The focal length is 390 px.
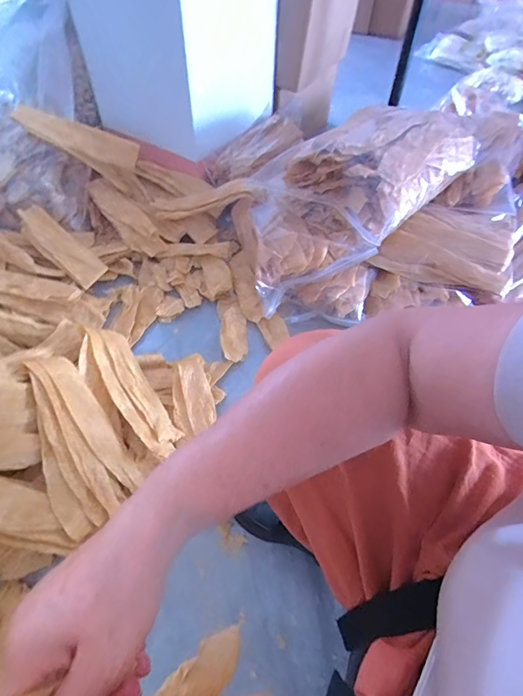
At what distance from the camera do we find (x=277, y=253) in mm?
939

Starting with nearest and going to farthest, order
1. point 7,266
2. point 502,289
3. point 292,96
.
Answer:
1. point 502,289
2. point 7,266
3. point 292,96

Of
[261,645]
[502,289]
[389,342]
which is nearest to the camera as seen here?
[389,342]

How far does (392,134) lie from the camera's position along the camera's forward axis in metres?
0.947

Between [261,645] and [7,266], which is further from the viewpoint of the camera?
[7,266]

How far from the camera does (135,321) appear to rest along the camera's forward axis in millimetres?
988

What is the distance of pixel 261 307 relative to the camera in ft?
3.201

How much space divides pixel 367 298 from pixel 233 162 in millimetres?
602

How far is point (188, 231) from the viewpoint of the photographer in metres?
1.150

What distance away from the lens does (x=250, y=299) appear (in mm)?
1024

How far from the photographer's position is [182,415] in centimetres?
80.1

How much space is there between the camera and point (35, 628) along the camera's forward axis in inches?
7.55

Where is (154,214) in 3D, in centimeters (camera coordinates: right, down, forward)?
(-31.1, -38.8, 113.2)

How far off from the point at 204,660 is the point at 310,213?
0.923 metres

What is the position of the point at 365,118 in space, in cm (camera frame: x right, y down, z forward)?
(26.2, -57.7, 98.2)

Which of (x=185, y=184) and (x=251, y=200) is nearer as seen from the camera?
(x=251, y=200)

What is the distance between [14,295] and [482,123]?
133.8cm

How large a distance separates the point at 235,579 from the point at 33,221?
1.035 meters

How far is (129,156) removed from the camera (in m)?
1.110

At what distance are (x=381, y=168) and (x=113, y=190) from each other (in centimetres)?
76.6

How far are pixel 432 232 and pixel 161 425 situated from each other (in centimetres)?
79.2

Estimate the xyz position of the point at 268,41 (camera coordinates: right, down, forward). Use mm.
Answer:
(22, -991, 1259)

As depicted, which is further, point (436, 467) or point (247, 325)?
point (247, 325)
